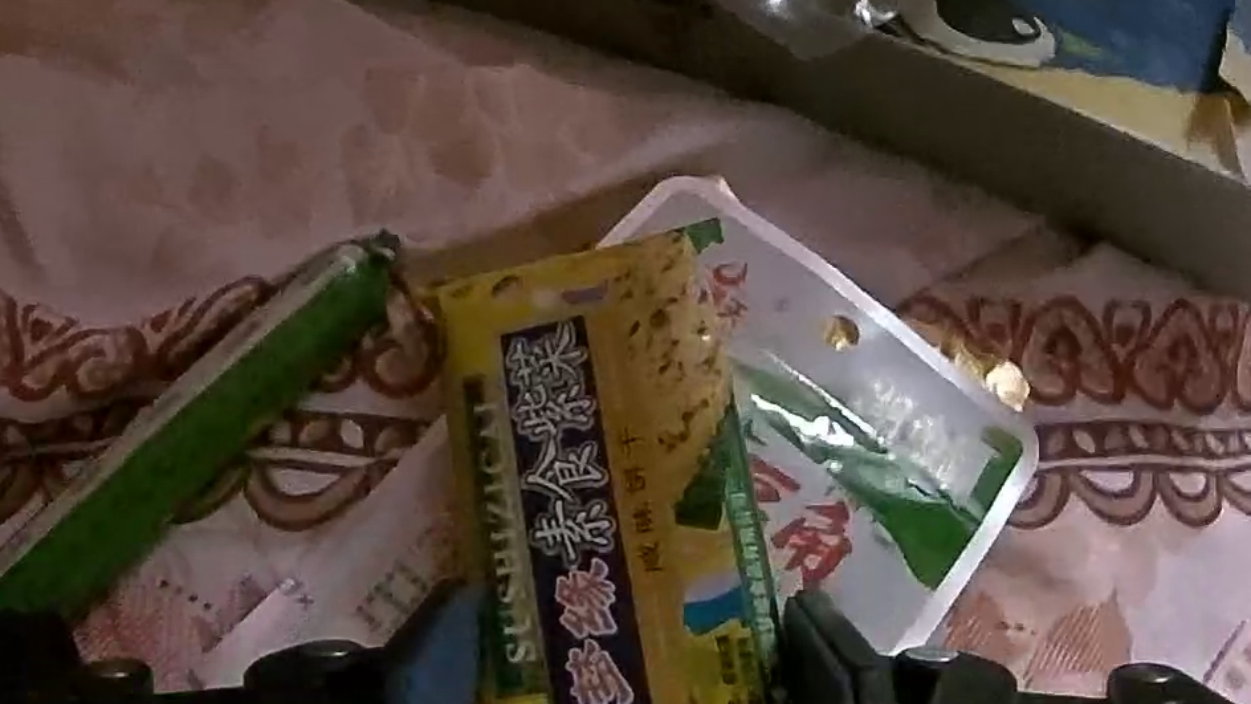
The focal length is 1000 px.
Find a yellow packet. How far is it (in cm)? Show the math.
Location: (594, 432)
Edge pixels: (484, 560), (757, 534)
Apparent size = √((757 − 484)² + (560 − 534)²) = 274 px
Physical size ≈ 4.1 cm
Depth = focal length × physical size ÷ apparent size = 1000 × 4.1 ÷ 274 = 15.0 cm
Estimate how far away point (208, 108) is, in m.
0.213
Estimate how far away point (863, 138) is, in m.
0.230
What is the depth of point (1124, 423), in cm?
20.7
